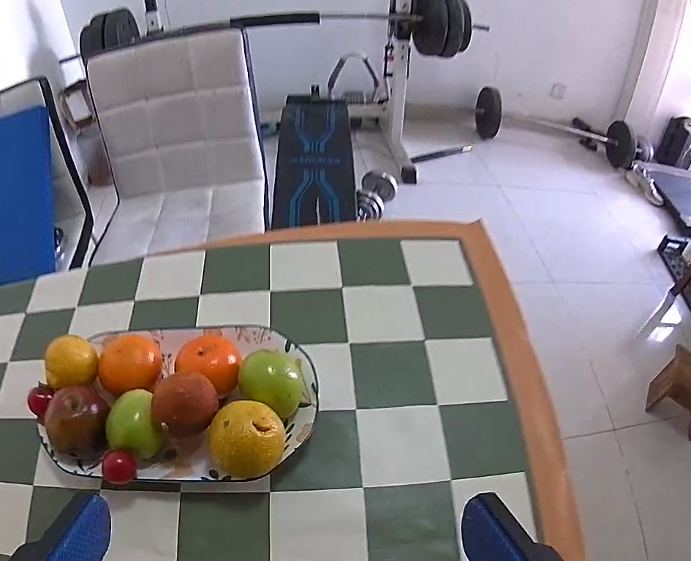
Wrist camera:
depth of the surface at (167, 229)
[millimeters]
Maybe 1038 mm.

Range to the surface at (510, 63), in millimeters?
Around 2148 mm.

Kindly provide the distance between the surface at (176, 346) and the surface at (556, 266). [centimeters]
It's about 158.9 cm.

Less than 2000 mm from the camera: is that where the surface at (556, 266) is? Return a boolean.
true

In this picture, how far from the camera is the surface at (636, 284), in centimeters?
Depth: 163.8 cm.

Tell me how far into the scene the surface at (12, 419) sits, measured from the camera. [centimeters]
The surface at (12, 419) sits about 37.3 cm away.

